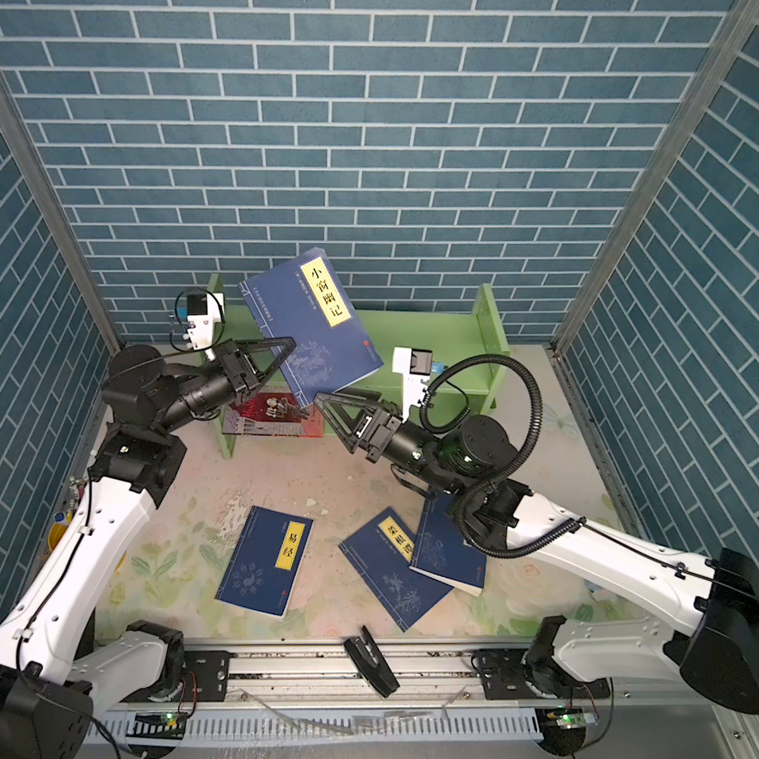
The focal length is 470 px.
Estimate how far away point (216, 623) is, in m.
0.81
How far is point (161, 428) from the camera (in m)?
0.52
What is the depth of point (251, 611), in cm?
81.3
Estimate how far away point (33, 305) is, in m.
0.93
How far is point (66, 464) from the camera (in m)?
1.06
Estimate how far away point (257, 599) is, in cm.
82.5
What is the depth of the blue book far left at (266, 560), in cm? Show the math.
Real size ≈ 13.4 cm
Endpoints: (232, 551), (299, 570)
Size in the image = √((299 − 232)² + (570 − 551)²) = 70 px
Distance = focal length × real size / size in the image = 470 × 13.4 / 70 = 90.0 cm
